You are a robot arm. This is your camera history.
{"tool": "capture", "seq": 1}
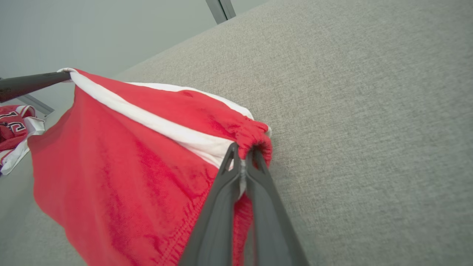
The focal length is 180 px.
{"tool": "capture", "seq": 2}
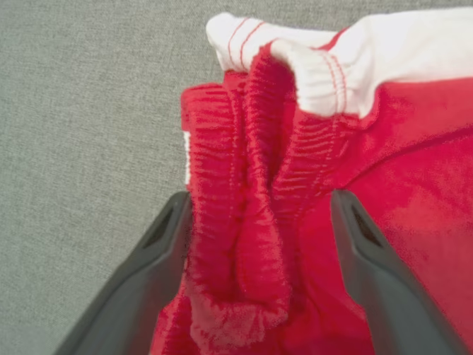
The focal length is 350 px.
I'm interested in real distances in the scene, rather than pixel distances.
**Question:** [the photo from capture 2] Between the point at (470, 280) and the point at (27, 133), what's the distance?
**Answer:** My estimate is 25 cm.

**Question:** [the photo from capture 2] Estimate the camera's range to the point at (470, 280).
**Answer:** 11 cm.

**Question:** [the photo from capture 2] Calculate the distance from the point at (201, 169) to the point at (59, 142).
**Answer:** 14 cm or so.

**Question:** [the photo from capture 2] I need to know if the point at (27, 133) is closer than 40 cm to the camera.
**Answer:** yes

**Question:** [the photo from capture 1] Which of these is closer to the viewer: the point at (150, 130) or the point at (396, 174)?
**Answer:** Closer: the point at (396, 174)

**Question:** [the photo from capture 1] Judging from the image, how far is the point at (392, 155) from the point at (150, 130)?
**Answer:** Straight line: 18 cm.

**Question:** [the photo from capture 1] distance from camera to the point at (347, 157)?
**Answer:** About 12 cm.

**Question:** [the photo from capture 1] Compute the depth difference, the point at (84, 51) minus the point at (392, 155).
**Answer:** My estimate is 58 cm.

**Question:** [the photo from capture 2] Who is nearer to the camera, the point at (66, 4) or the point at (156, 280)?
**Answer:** The point at (156, 280) is closer to the camera.

